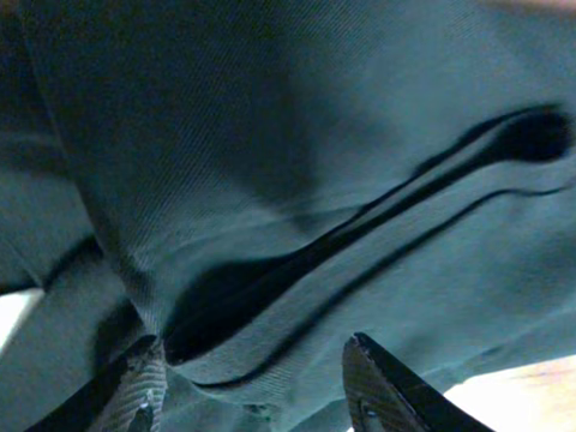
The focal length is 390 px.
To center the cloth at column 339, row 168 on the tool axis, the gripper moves 3.0 cm right and 2.8 cm up.
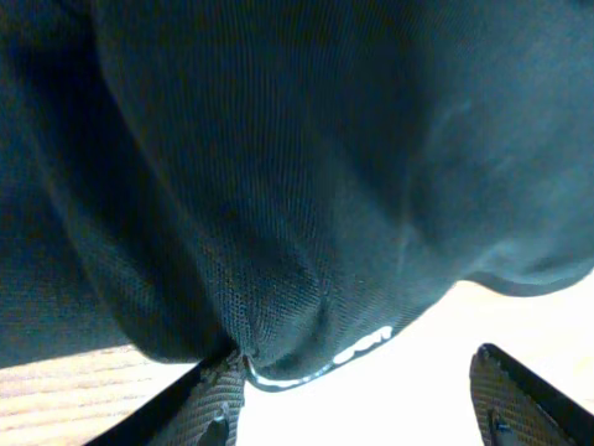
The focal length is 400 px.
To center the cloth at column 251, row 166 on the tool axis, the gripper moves 2.5 cm left and 4.1 cm up.
